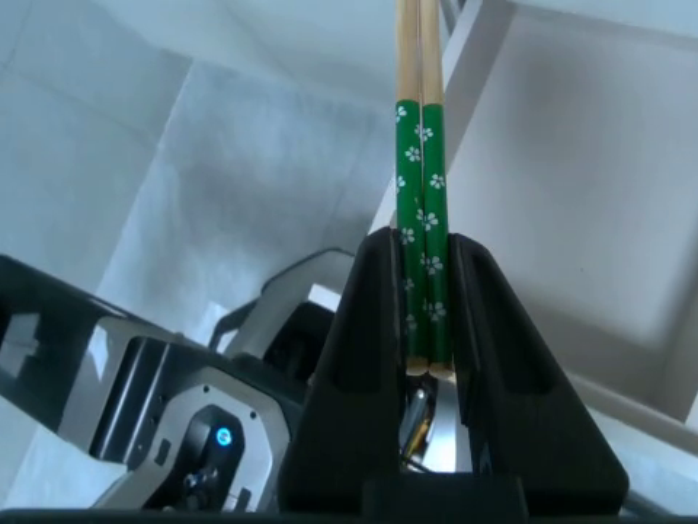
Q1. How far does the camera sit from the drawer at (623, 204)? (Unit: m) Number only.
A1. 0.544

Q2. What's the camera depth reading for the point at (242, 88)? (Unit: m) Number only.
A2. 1.223

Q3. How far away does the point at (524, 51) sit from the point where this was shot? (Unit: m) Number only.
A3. 0.602

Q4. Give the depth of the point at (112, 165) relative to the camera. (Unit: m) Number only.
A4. 1.231

